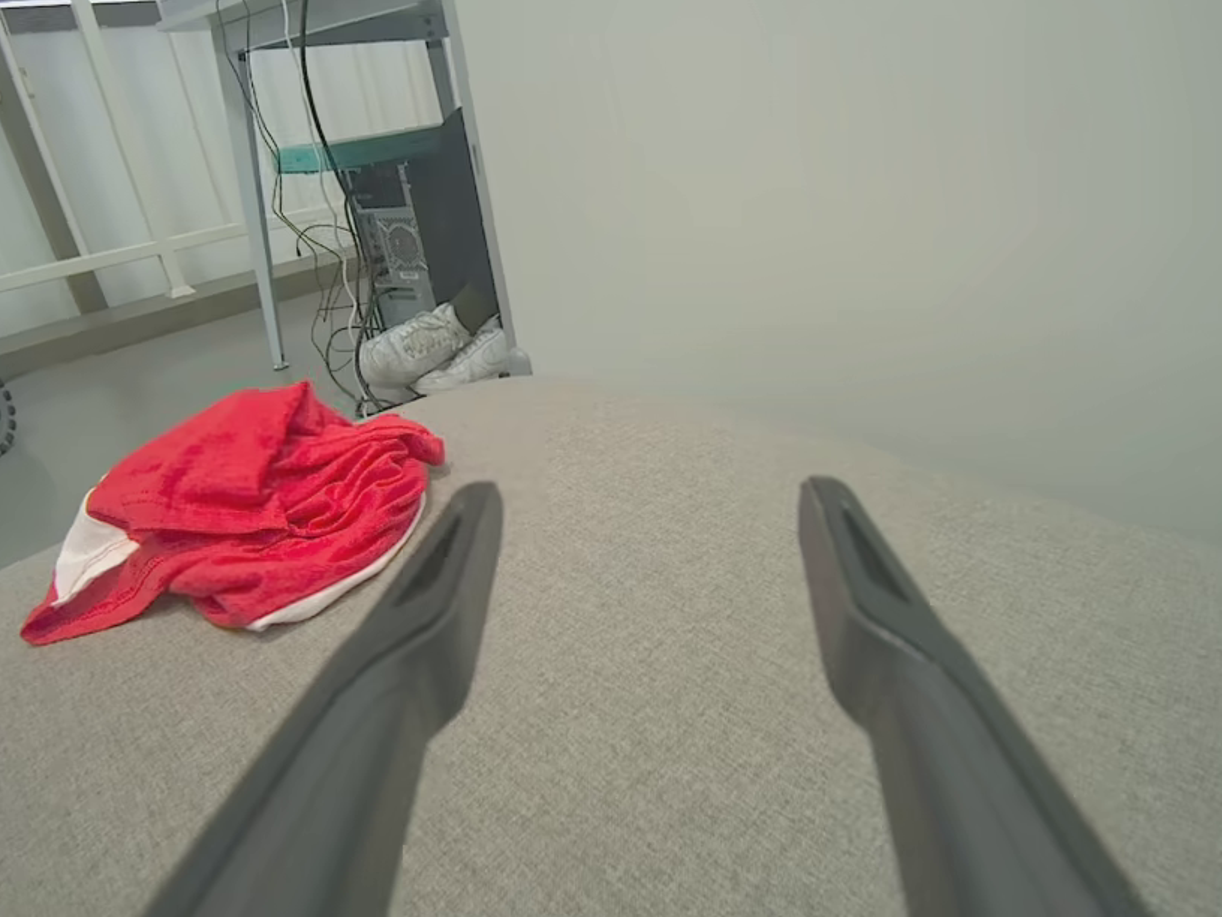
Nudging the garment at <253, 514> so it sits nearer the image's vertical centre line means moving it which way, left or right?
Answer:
right
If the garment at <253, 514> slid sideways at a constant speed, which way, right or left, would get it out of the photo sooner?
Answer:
left
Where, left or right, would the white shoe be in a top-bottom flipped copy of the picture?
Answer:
left
